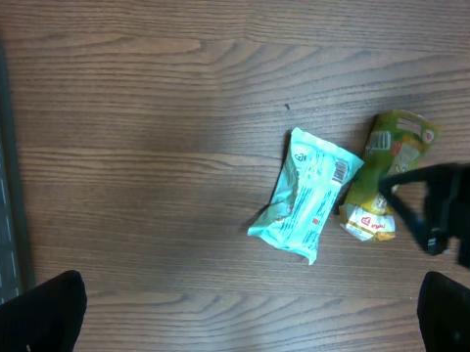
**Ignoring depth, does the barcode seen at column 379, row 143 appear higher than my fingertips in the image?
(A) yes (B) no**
A

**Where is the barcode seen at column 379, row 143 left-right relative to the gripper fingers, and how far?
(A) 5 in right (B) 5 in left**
A

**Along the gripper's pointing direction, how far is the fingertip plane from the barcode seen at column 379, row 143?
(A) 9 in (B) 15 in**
A

